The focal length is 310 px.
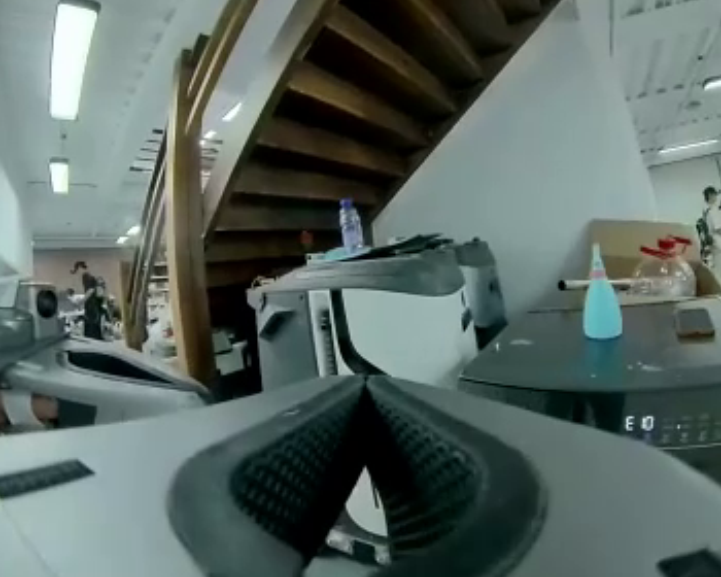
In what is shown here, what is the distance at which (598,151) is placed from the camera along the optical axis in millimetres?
1387

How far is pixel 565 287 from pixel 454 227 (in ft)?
3.534

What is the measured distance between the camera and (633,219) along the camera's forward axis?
137.3 centimetres

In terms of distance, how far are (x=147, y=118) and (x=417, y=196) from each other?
246.3 cm

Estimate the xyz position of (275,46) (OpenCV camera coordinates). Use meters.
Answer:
(-0.349, -0.918, 0.947)

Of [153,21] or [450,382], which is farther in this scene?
[153,21]

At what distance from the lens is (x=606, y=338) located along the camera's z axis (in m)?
0.566

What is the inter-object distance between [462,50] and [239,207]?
1.500m

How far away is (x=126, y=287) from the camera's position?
2.838 m

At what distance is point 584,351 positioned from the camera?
1.784ft

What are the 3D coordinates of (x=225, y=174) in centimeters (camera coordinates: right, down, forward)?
(-62.4, -50.1, 128.6)

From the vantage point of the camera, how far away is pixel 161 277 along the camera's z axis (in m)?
2.138

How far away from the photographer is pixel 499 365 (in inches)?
22.77

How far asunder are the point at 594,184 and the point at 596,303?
1.345m

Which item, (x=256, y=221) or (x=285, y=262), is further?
(x=285, y=262)

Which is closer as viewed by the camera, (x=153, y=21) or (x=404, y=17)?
(x=404, y=17)

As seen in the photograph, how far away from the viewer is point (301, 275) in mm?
974

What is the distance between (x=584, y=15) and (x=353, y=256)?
204.9 centimetres

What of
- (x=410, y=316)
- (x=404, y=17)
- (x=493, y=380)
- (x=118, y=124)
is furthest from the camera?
(x=118, y=124)

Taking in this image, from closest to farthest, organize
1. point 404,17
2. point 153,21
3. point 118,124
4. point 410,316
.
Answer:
point 410,316
point 404,17
point 153,21
point 118,124

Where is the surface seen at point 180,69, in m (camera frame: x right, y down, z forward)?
(-1.031, -1.160, 1.306)

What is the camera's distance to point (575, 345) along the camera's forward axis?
58.4cm

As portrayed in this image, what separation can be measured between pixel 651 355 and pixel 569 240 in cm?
139.1
